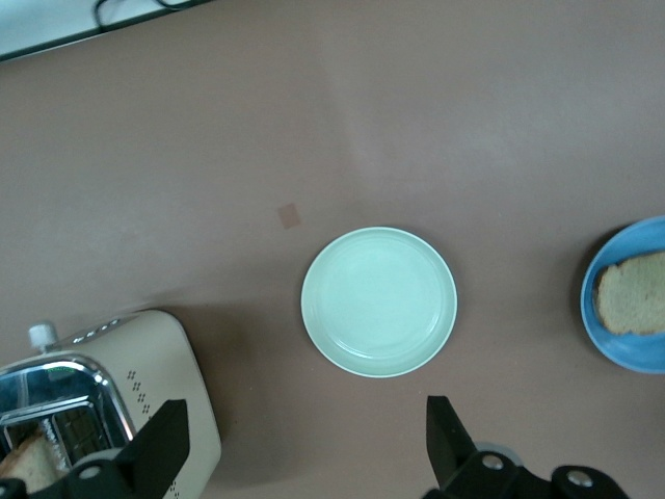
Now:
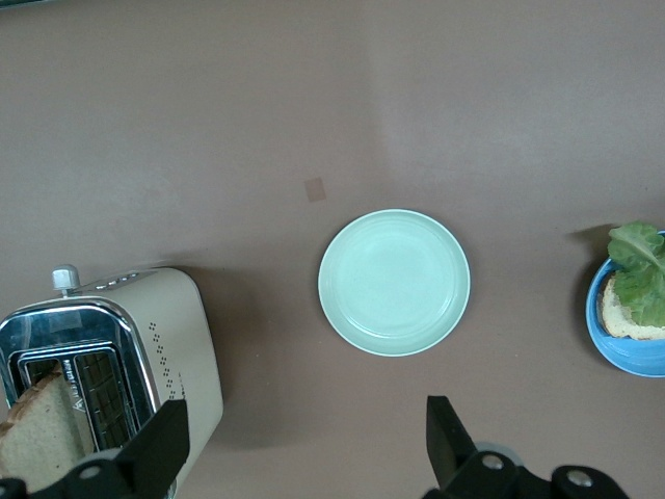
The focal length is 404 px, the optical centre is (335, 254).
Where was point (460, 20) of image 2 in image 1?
[415, 30]
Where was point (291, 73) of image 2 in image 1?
[252, 102]
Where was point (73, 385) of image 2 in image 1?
[54, 444]
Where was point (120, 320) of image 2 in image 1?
[95, 374]
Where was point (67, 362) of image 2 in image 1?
[46, 421]
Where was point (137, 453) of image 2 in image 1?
on the gripper
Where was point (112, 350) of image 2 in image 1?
[90, 406]
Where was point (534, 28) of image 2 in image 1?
[491, 29]
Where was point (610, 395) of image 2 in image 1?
[620, 395]
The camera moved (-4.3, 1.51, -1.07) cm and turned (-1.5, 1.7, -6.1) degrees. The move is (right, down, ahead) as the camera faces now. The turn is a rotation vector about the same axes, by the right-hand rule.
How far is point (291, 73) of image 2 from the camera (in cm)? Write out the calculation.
In image 1: (252, 102)
Lens distortion: small
Without the rotation = (252, 102) rotated by (1.5, -1.7, 6.1) degrees = (256, 80)
Disparity in x = 256 - 291 = -35 px
Pixels from centre = 256 - 335 = -79 px
Depth = (focal length * move right - pixels from centre * move ahead) / disparity = (404 * (-4.3) - (-79) * (-1.07)) / (-35) = (-1737.2 - 84.53) / (-35) = -1821.73 / (-35) = 52.0 cm
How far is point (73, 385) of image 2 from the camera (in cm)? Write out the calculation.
In image 1: (54, 444)
Lens distortion: small
Without the rotation = (54, 444) rotated by (1.5, -1.7, 6.1) degrees = (21, 404)
Disparity in x = 21 - 73 = -52 px
Pixels from centre = 21 - 335 = -314 px
Depth = (focal length * move right - pixels from centre * move ahead) / disparity = (404 * (-4.3) - (-314) * (-1.07)) / (-52) = (-1737.2 - 335.98) / (-52) = -2073.18 / (-52) = 39.9 cm
